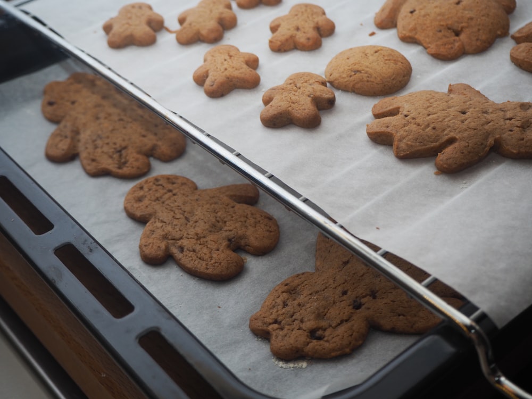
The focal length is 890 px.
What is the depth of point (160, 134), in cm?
58.3
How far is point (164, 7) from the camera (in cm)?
66.6
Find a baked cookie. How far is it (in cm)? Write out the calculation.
Position in the image: (341, 306)
Opposite edges: (249, 323), (453, 290)
Span in the image = sqrt((453 - 249)**2 + (323 - 290)**2) = 207 px
True span ~ 10.7 cm
Depth = focal length * true span / span in the image = 890 * 10.7 / 207 = 46.0 cm
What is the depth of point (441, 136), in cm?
49.4
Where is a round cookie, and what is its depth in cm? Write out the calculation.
Position in the image: (368, 70)
Opposite edges: (325, 70), (411, 70)
Span in the image = 411 - 325 = 86 px
True span ~ 5.3 cm
Depth = focal length * true span / span in the image = 890 * 5.3 / 86 = 54.8 cm
